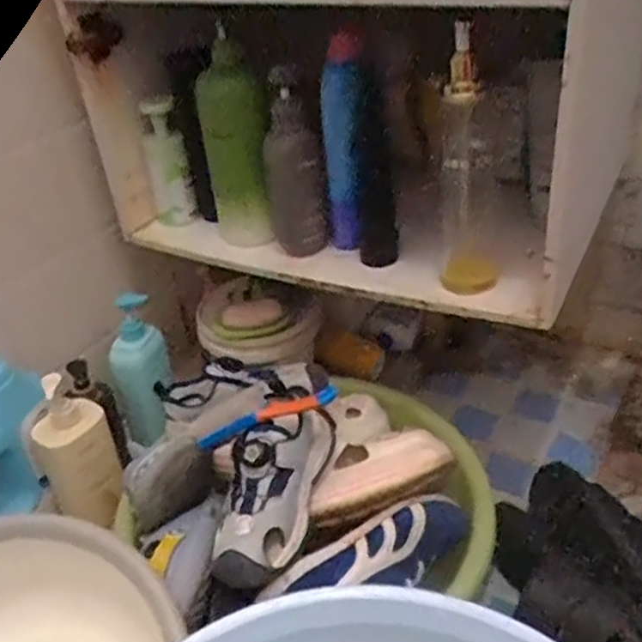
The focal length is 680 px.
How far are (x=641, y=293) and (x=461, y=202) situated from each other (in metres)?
0.536

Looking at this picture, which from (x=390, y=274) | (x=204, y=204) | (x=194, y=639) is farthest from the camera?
(x=204, y=204)

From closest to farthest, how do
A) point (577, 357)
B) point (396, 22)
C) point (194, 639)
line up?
point (194, 639) < point (396, 22) < point (577, 357)

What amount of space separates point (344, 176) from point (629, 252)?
530 mm

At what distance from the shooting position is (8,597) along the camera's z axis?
2.392 ft

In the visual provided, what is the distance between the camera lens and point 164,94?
2.780ft

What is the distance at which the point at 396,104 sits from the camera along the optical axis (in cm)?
69.1

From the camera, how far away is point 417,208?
74.9 cm

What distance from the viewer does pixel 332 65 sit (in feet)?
2.330

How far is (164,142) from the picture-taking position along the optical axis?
0.883m

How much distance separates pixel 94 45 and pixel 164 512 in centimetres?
54.5

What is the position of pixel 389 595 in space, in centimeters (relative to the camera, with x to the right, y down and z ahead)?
(4.7, 18.7, 46.7)

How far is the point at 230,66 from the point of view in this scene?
2.571 feet

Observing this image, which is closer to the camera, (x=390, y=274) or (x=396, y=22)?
(x=396, y=22)

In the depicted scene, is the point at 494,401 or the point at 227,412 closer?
the point at 227,412

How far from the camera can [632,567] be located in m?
0.739

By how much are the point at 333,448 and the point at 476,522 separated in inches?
8.06

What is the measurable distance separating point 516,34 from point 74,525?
2.018 feet

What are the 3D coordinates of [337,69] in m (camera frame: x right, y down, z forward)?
(0.017, -0.261, 0.709)

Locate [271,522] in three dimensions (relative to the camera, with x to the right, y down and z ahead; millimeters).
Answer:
(-45, 182, 619)

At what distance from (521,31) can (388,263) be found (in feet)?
0.952

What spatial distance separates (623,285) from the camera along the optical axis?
1.093 meters

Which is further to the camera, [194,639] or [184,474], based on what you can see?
[184,474]
